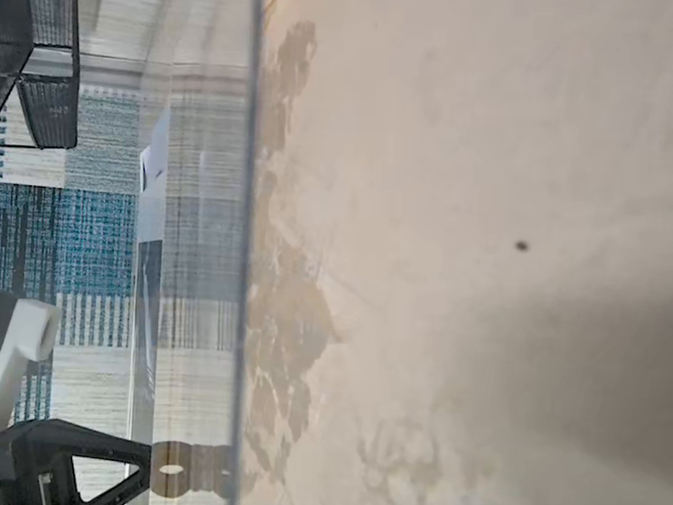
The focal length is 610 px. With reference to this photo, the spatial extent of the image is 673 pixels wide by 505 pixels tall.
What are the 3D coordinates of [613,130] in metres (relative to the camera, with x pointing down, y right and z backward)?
(-0.015, 0.035, -0.091)

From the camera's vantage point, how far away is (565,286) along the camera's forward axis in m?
0.097

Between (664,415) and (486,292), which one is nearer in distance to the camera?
(664,415)

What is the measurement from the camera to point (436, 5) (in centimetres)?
13.2

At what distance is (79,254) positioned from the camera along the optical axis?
0.819 meters

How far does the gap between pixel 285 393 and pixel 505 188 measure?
11.4 centimetres

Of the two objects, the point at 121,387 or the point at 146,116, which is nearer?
the point at 146,116

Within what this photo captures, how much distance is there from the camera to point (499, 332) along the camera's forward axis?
0.109 meters

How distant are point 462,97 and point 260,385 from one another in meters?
0.134

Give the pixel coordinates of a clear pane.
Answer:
(247,156)

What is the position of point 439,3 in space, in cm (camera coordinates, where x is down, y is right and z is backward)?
(-4.7, 1.9, -13.1)

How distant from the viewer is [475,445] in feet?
0.368

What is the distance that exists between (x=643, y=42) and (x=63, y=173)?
33.44 inches

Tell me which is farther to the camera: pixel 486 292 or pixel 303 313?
pixel 303 313

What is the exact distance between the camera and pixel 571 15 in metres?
0.099

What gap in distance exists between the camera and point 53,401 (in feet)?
2.608

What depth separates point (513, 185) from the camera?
10.8 centimetres
